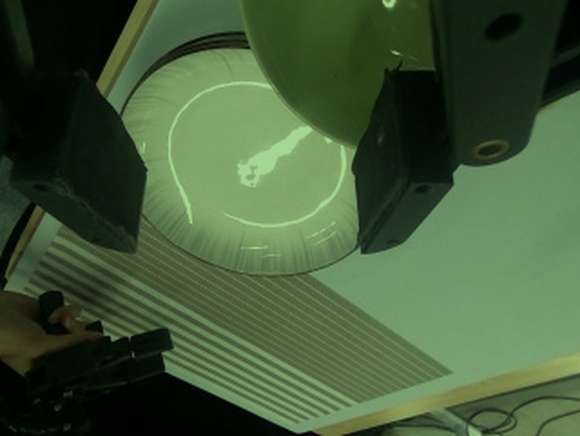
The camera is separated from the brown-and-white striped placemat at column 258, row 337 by 47.4 centimetres.
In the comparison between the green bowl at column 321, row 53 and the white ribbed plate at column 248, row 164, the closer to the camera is the green bowl.
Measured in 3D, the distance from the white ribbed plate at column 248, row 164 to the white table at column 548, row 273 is 27.7 centimetres.
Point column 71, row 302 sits 47.1 centimetres from the camera.
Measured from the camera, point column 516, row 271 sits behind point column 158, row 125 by 8.0 centimetres.
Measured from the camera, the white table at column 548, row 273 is 35.1 centimetres away.
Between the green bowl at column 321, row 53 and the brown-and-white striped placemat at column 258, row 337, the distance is 37.8 centimetres.
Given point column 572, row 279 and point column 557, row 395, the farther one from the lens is point column 557, row 395.
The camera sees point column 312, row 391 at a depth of 55.1 centimetres.
